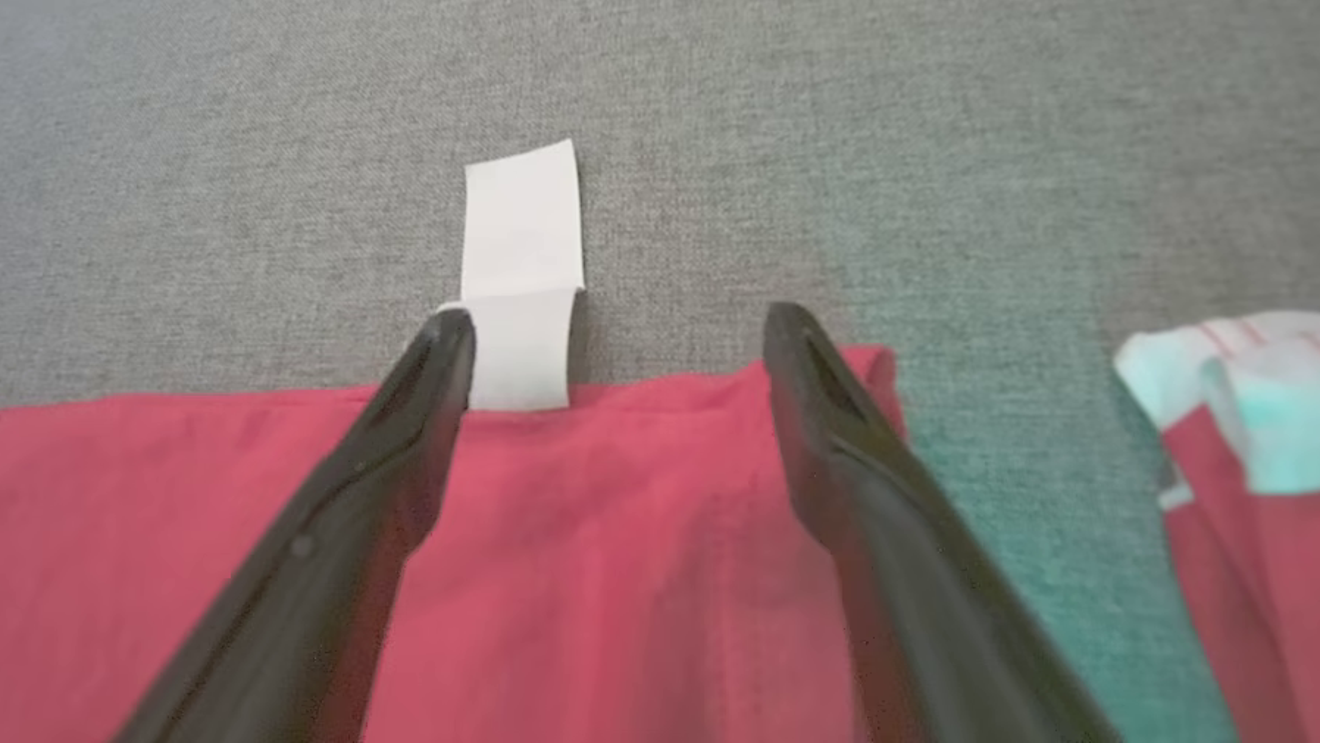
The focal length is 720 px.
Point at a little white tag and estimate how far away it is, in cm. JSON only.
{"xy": [522, 272], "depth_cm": 14.2}
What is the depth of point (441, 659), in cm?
11.5
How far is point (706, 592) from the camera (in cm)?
10.2
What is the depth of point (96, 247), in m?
0.18
